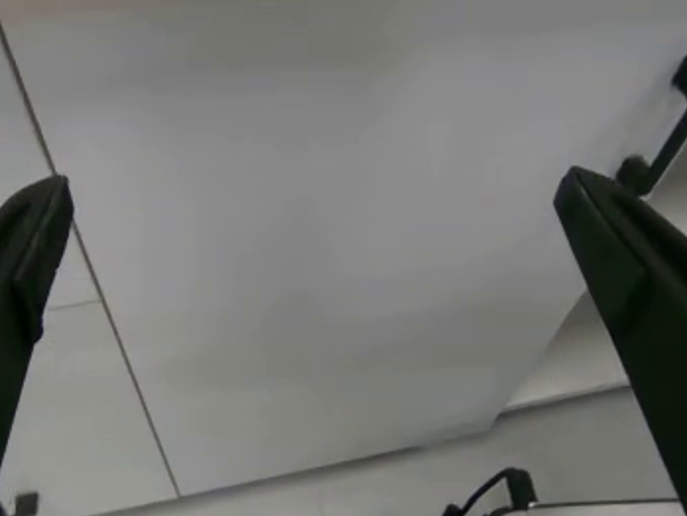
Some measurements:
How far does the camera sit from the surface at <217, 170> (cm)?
33.4
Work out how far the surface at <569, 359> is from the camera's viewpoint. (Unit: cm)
86.1
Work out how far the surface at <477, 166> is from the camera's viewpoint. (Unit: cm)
39.4
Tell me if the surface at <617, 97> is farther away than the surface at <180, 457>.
no
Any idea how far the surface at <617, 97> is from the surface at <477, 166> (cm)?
8.5
